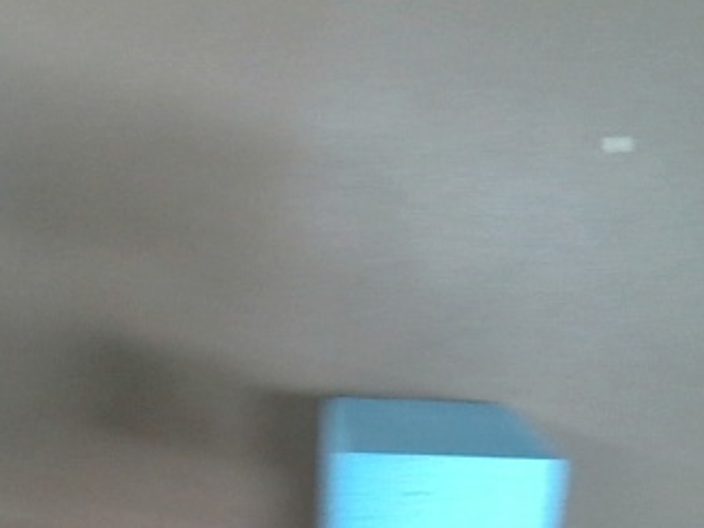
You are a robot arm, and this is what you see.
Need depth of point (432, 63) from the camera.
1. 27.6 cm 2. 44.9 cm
1.
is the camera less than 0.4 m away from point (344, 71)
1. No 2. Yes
2.
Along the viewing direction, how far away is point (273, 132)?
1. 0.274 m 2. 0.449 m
1.
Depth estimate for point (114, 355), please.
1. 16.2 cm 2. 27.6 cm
2.
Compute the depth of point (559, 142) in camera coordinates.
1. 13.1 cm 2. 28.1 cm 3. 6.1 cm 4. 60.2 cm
2.
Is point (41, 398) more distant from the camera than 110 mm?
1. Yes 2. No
1.
